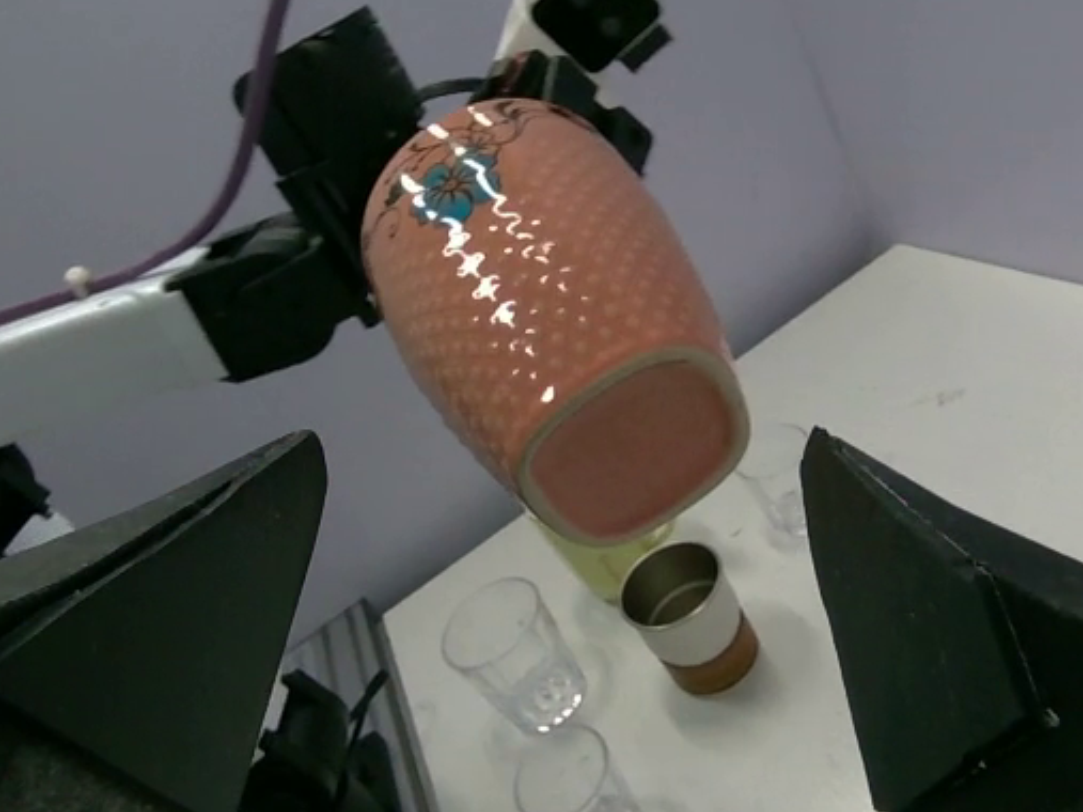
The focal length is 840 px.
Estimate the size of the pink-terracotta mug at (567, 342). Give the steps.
Physical size ≈ 11.7 cm
Opposite edges: (436, 124), (671, 516)
Size in pixels = √((671 - 436)² + (516 - 124)²) = 457 px
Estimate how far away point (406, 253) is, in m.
0.204
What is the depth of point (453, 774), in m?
0.638
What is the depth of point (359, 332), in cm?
81.3
